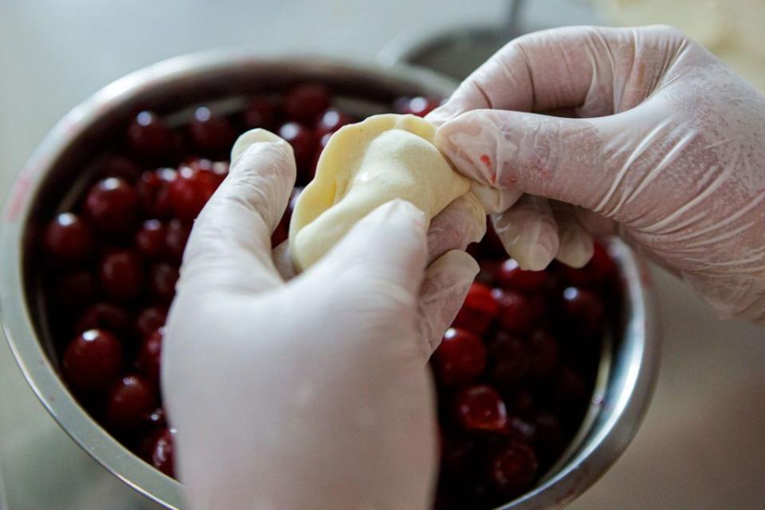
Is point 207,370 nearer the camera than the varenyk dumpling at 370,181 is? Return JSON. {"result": true}
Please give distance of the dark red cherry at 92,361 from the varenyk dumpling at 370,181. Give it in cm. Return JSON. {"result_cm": 12.4}
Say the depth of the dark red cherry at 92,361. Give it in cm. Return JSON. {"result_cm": 36.8}
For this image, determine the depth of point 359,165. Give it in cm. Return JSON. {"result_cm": 32.8}
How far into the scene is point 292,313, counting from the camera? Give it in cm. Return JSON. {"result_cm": 27.2}
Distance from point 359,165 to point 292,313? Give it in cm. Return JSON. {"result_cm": 7.2}
